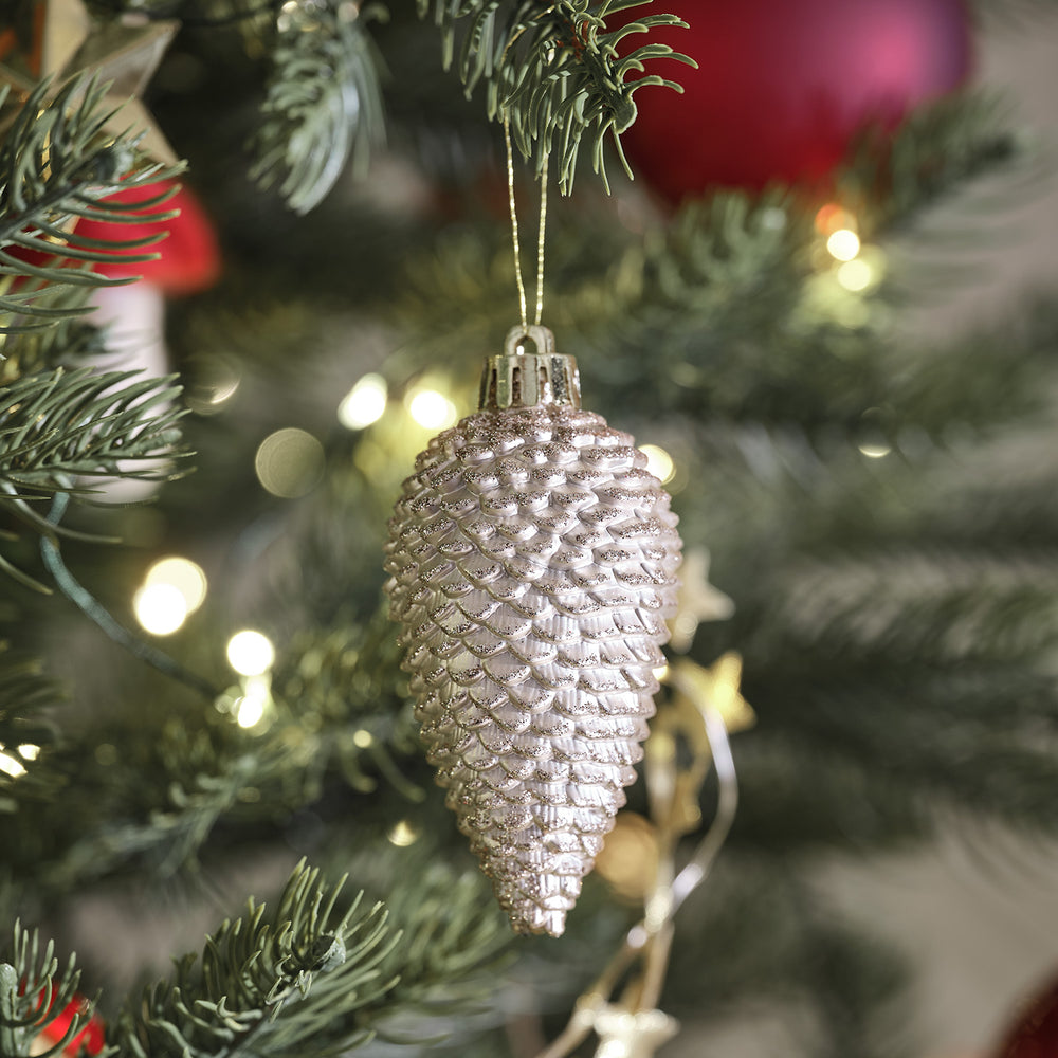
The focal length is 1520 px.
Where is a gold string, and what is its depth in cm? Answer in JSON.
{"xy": [514, 227], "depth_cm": 23.8}
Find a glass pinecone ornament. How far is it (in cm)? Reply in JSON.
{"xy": [533, 623], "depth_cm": 22.7}
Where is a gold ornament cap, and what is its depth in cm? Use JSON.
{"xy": [529, 374], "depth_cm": 24.0}
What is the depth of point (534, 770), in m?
0.229
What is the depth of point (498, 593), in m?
0.226
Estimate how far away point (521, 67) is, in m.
0.222
